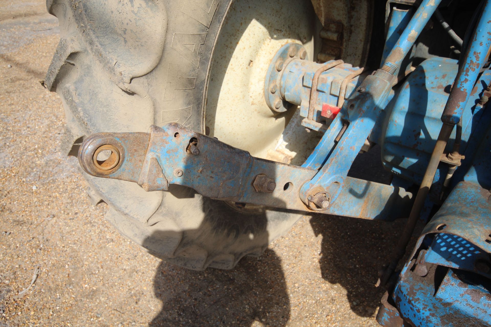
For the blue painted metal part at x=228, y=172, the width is 108 mm.
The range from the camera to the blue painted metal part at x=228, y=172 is 1006 mm.
